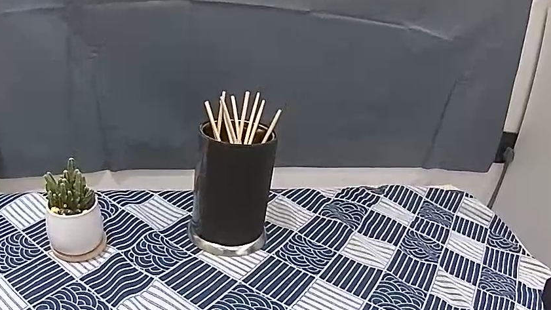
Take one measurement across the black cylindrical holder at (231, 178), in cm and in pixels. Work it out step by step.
True size ≈ 10.1 cm
Opposite edges: (194, 185), (268, 195)
Size in the image = √((268 - 194)² + (195 - 185)²) = 75 px
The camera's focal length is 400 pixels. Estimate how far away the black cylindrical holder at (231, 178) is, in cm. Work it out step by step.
Distance from the camera = focal length × true size / size in the image = 400 × 10.1 / 75 = 53.9 cm
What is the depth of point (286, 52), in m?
0.666
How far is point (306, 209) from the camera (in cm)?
68.1
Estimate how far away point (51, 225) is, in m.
0.487
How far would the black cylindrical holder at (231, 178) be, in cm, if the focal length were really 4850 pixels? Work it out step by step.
Distance from the camera = focal length × true size / size in the image = 4850 × 10.1 / 75 = 653.1 cm
